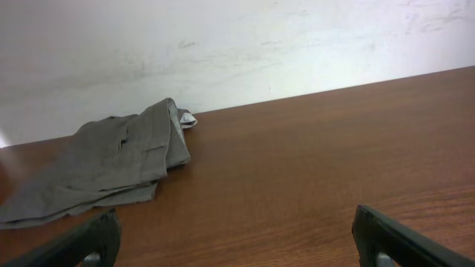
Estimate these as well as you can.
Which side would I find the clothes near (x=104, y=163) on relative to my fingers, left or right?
Left
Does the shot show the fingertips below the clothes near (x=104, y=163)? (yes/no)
Yes
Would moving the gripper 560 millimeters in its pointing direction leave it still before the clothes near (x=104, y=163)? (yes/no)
No
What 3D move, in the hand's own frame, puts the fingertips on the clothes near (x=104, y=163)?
231 millimeters left / 155 millimeters down / 276 millimeters forward
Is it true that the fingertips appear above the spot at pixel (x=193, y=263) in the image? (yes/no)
Yes
